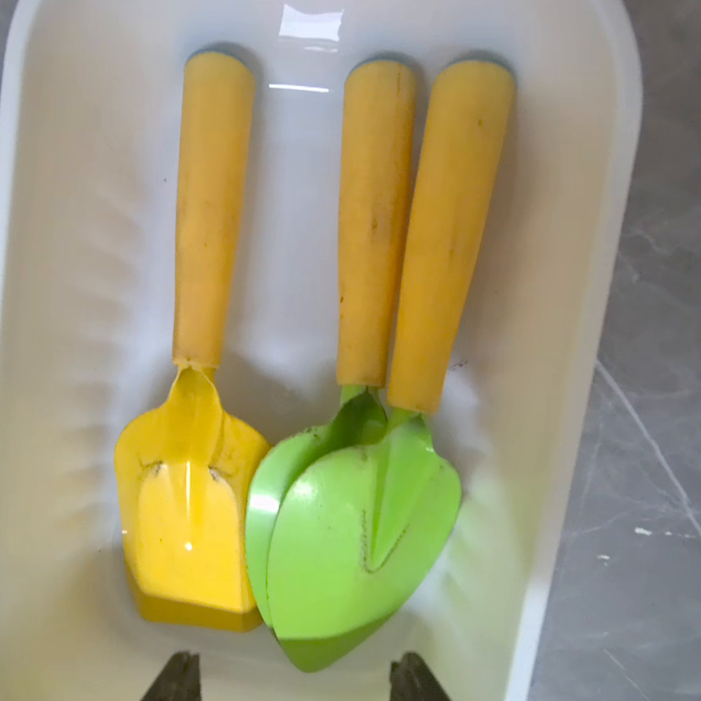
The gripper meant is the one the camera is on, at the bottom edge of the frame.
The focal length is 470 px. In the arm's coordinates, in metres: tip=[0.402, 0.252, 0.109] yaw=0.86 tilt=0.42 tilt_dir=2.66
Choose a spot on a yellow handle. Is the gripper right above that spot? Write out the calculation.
Yellow handle: pixel (472, 94)
Going straight down, the gripper lands at: (308, 557)
Error right in the picture ≈ 0.047 m
Error up in the picture ≈ 0.138 m
Picture right, in the arm's axes = (cos(yaw), sin(yaw)) = (cos(0.86), sin(0.86)) = (0.652, 0.758)
Picture up, in the arm's axes = (-sin(yaw), cos(yaw)) = (-0.758, 0.652)
Move = error right × picture right + error up × picture up = 0.047 × (0.652, 0.758) + 0.138 × (-0.758, 0.652) = (-0.074, 0.126) m
Target = tip + move = (0.402, 0.252) + (-0.074, 0.126) = (0.328, 0.378) m
Length of the move = √((-0.074)² + 0.126²) = 0.146 m
Lined up (within 0.02 m)? 0.146 ≥ 0.02, so no
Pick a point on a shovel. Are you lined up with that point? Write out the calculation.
Shovel: pixel (367, 516)
Going straight down, the gripper lands at: (308, 557)
Error right in the picture ≈ 0.019 m
Error up in the picture ≈ 0.015 m
Picture right, in the arm's axes = (cos(yaw), sin(yaw)) = (cos(0.86), sin(0.86)) = (0.652, 0.758)
Picture up, in the arm's axes = (-sin(yaw), cos(yaw)) = (-0.758, 0.652)
Move = error right × picture right + error up × picture up = 0.019 × (0.652, 0.758) + 0.015 × (-0.758, 0.652) = (0.001, 0.024) m
Target = tip + move = (0.402, 0.252) + (0.001, 0.024) = (0.403, 0.276) m
Length of the move = √(0.001² + 0.024²) = 0.024 m
Lined up (within 0.02 m)? 0.024 ≥ 0.02, so no
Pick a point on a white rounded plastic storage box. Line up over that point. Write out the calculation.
White rounded plastic storage box: pixel (64, 653)
Going straight down, the gripper lands at: (308, 557)
Error right in the picture ≈ -0.088 m
Error up in the picture ≈ -0.035 m
Picture right, in the arm's axes = (cos(yaw), sin(yaw)) = (cos(0.86), sin(0.86)) = (0.652, 0.758)
Picture up, in the arm's axes = (-sin(yaw), cos(yaw)) = (-0.758, 0.652)
Move = error right × picture right + error up × picture up = -0.088 × (0.652, 0.758) + (-0.035) × (-0.758, 0.652) = (-0.031, -0.090) m
Target = tip + move = (0.402, 0.252) + (-0.031, -0.090) = (0.371, 0.162) m
Length of the move = √((-0.031)² + (-0.090)²) = 0.095 m
Lined up before moving (within 0.02 m)? 0.095 ≥ 0.02, so no
